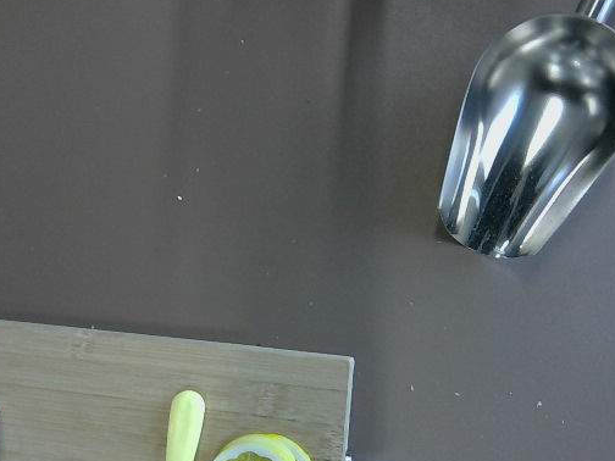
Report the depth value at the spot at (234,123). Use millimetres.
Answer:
roughly 404 millimetres
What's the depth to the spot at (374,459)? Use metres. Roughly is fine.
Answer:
roughly 0.36 metres
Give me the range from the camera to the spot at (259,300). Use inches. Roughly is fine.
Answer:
roughly 15 inches
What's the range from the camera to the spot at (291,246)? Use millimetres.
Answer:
roughly 388 millimetres
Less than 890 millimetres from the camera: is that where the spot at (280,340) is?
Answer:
yes
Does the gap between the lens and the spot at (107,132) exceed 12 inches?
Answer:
yes
